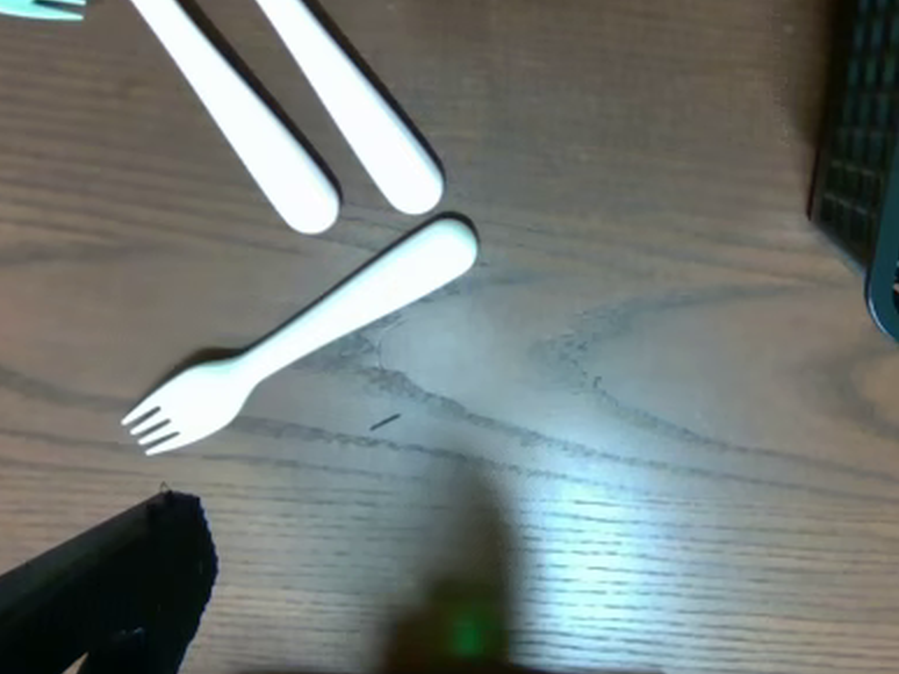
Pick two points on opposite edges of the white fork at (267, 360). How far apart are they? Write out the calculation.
Real size ≈ 15.9 cm
Opposite edges: (138, 438), (475, 236)
Size in pixels = sqrt((475 - 138)^2 + (438 - 236)^2) = 393 px
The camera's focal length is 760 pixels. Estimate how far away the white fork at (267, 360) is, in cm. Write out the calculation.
Depth = focal length * real size / size in pixels = 760 * 15.9 / 393 = 30.7 cm
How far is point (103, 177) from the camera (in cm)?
27.9
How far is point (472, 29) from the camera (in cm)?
27.5
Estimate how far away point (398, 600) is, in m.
0.326
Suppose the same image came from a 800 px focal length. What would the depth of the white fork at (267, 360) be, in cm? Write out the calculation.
Depth = focal length * real size / size in pixels = 800 * 15.9 / 393 = 32.4 cm
